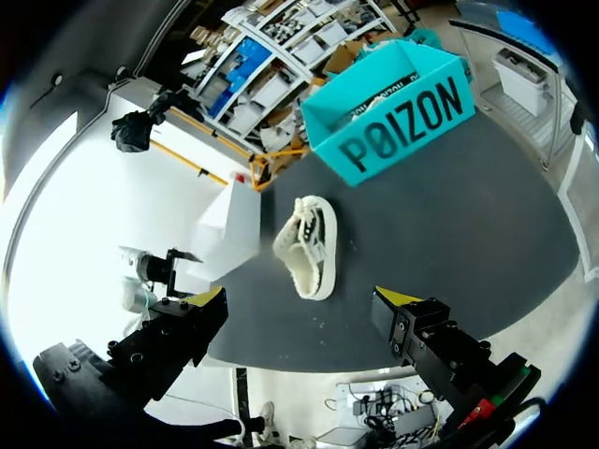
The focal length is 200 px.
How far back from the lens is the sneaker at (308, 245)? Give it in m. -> 0.391
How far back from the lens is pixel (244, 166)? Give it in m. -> 2.451
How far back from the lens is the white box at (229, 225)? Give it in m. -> 0.613
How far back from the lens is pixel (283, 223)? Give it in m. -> 0.632
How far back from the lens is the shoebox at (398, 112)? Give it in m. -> 0.307
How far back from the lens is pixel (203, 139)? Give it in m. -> 2.046
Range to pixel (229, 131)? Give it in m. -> 2.253
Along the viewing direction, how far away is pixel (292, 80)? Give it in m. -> 1.846
